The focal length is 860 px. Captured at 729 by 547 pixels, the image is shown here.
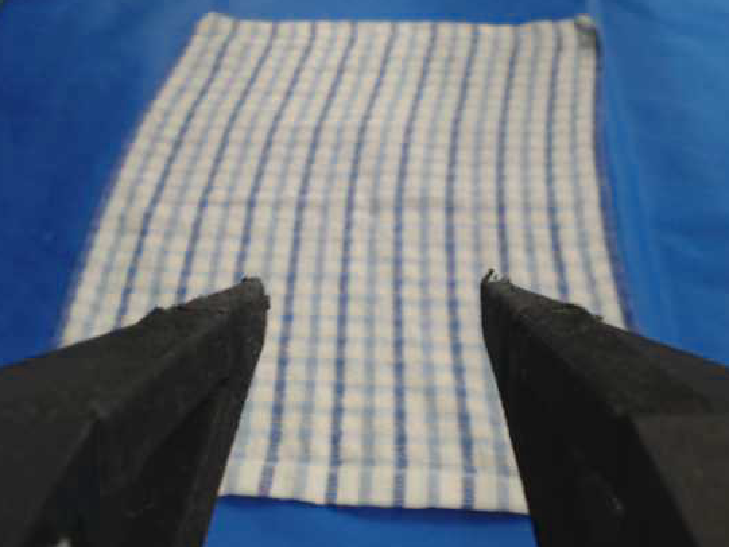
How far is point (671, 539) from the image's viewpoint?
8.6 cm

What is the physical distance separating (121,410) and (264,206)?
1.239 ft

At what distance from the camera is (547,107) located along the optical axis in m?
0.52

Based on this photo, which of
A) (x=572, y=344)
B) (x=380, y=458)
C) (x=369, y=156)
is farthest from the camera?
(x=369, y=156)

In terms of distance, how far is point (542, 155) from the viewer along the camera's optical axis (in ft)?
1.61

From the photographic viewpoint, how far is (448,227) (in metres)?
0.45

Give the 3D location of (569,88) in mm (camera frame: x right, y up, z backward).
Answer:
(128, 116, -534)

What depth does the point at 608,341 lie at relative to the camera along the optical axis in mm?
119

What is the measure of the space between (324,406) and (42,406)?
28.5cm

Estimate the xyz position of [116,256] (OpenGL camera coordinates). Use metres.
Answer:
(-0.130, 0.009, -0.448)

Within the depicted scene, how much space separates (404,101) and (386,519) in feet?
0.92

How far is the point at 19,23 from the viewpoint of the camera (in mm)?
615

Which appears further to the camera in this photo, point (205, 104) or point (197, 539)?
point (205, 104)

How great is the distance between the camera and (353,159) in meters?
0.49

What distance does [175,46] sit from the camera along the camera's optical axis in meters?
0.58

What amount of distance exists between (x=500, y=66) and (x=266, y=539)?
1.136ft

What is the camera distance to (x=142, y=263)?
0.44 meters

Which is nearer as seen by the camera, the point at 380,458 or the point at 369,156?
the point at 380,458

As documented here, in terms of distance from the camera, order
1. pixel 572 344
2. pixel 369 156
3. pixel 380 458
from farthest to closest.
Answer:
pixel 369 156 → pixel 380 458 → pixel 572 344

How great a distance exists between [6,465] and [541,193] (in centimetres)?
40.6

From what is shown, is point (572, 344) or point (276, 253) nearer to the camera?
point (572, 344)

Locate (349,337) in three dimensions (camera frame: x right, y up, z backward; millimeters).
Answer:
(-7, -30, -403)
